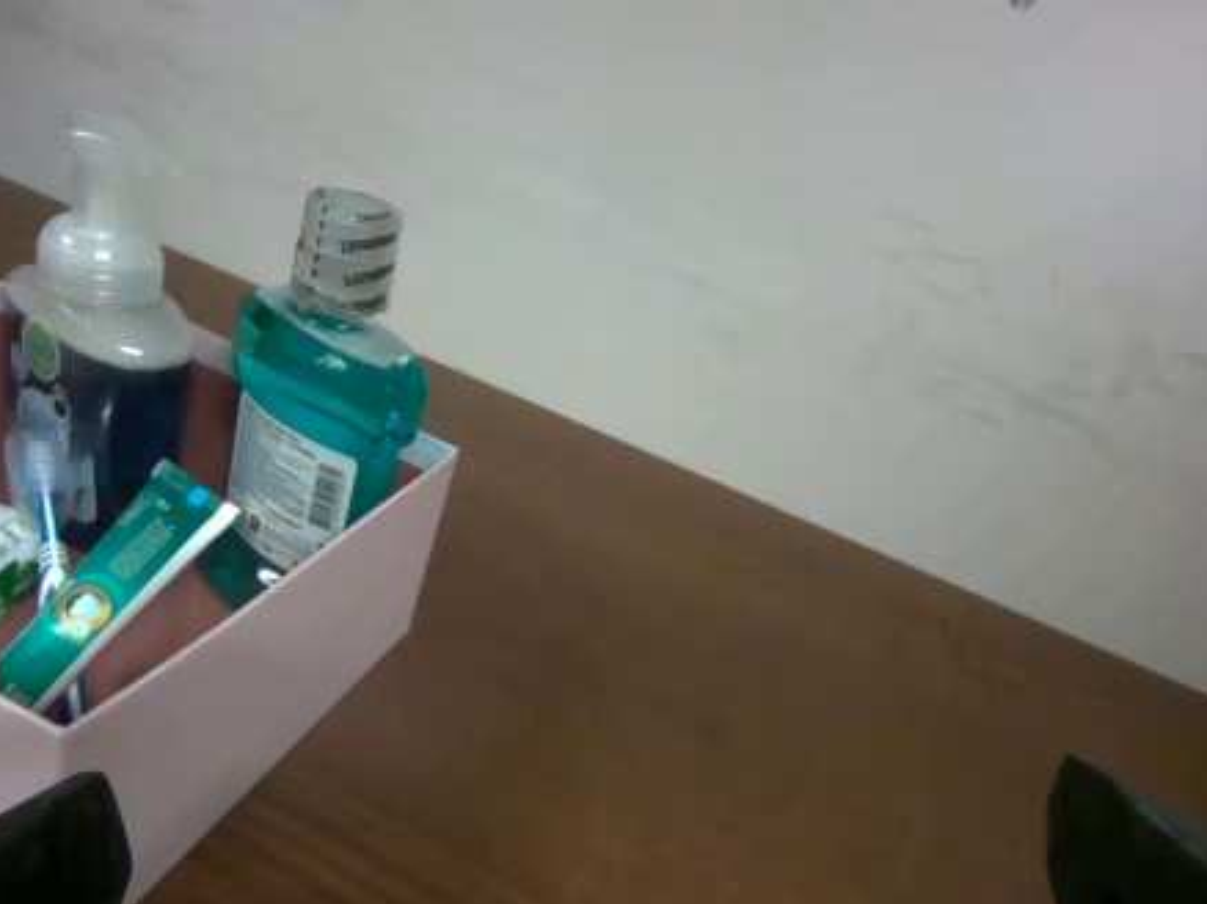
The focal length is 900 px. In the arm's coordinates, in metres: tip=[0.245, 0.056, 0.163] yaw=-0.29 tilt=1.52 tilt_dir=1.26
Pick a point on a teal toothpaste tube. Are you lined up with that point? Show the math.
Teal toothpaste tube: pixel (180, 514)
Spot straight below the gripper: below the picture
Offset right in the picture: about -0.106 m
Offset up in the picture: about 0.218 m
Picture right, in the arm's axes = (cos(yaw), sin(yaw)) = (cos(-0.29), sin(-0.29)) = (0.958, -0.286)
Picture up, in the arm's axes = (-sin(yaw), cos(yaw)) = (0.286, 0.958)
Move = offset right * picture right + offset up * picture up = -0.106 * (0.958, -0.286) + 0.218 * (0.286, 0.958) = (-0.039, 0.239) m
Target = tip + move = (0.245, 0.056) + (-0.039, 0.239) = (0.206, 0.295) m
Length of the move = sqrt((-0.039)^2 + 0.239^2) = 0.242 m
Lined up (within 0.02 m)? 0.242 >= 0.02, so no
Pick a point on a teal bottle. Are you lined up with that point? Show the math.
Teal bottle: pixel (332, 403)
Spot straight below the gripper: below the picture
Offset right in the picture: about -0.060 m
Offset up in the picture: about 0.213 m
Picture right, in the arm's axes = (cos(yaw), sin(yaw)) = (cos(-0.29), sin(-0.29)) = (0.958, -0.286)
Picture up, in the arm's axes = (-sin(yaw), cos(yaw)) = (0.286, 0.958)
Move = offset right * picture right + offset up * picture up = -0.060 * (0.958, -0.286) + 0.213 * (0.286, 0.958) = (0.003, 0.221) m
Target = tip + move = (0.245, 0.056) + (0.003, 0.221) = (0.248, 0.277) m
Length of the move = sqrt(0.003^2 + 0.221^2) = 0.221 m
Lined up (within 0.02 m)? 0.221 >= 0.02, so no
